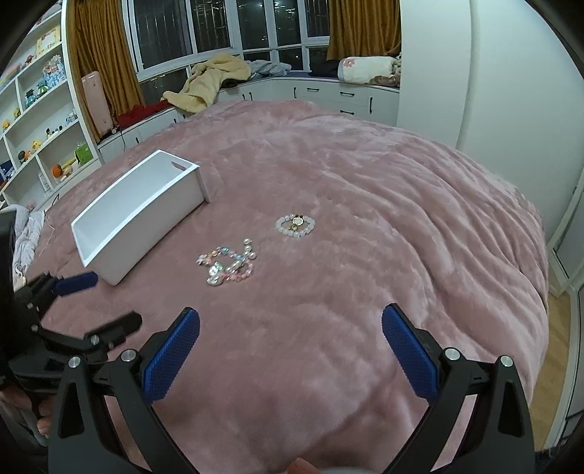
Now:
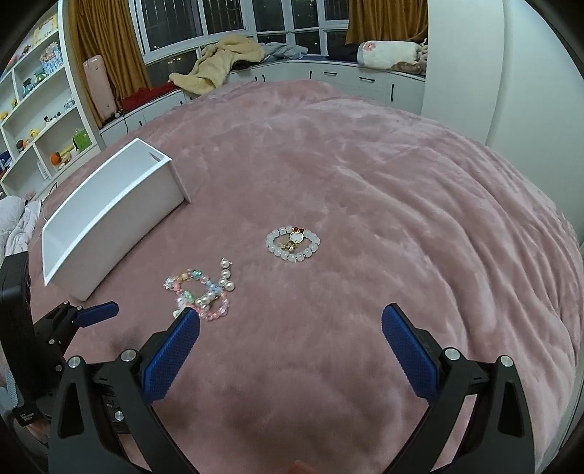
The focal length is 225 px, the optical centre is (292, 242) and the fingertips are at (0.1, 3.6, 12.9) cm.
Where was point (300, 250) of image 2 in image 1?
[301, 229]
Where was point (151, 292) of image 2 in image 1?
[185, 267]
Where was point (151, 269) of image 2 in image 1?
[184, 251]
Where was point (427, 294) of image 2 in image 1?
[395, 250]
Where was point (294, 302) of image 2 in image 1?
[301, 260]
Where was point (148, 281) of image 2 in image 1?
[181, 260]
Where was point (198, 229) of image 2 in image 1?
[220, 219]
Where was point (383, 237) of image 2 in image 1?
[361, 217]
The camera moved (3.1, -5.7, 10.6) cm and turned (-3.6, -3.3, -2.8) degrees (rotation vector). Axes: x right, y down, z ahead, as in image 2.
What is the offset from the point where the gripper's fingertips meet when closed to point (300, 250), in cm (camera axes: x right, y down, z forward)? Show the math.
Match in image 1: (301, 229)
Lens distortion: small
Without the rotation = (301, 229) rotated by (3.6, 3.3, 2.8) degrees = (315, 215)
Disparity in y = 215 − 250 = -35 px
Pixels from centre = 215 − 242 = -27 px
Depth = (focal length × move down − pixels from centre × move ahead) / disparity = (225 × (-5.7) − (-27) × 10.6) / (-35) = (-1282.5 − (-286.2)) / (-35) = -996.3 / (-35) = 28.5 cm
Right of the camera = (x − centre x) × depth / focal length = (300 − 292) × 28.5 / 225 = 1.0 cm
Down from the camera = (y − centre y) × depth / focal length = (250 − 242) × 28.5 / 225 = 1.0 cm
From the fingertips = (right, down, depth) − fingertips = (1.0, 1.0, 28.5) − (0.1, 3.6, 12.9) = (0.9, -2.6, 15.6) cm
Between the fingers? no
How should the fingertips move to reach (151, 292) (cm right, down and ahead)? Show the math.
Match in image 1: (185, 267)
Lens distortion: too large to triangulate
Depth ≈ 26.3 cm
Right of the camera ≈ -19.6 cm
Down from the camera ≈ 6.9 cm
From the fingertips = (right, down, depth) − fingertips = (-19.6, 6.9, 26.3) − (0.1, 3.6, 12.9) = (-19.7, 3.3, 13.4) cm
Between the fingers? no
